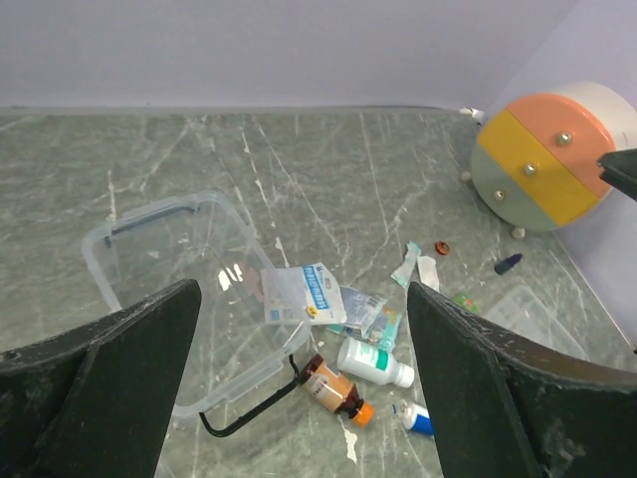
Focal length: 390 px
Operator: right or left: which way should the white bottle at pixel (368, 362) be moved, in this photo, to come into line with the gripper?
Robot: Left
Operator: Along the image's horizontal axis, which side of the brown bottle at pixel (330, 387) do the jaws fall on?
Robot: Left
Operator: Looking at the picture, are the fingertips to the right or to the left of the orange cap at pixel (361, 418)?
Robot: Left
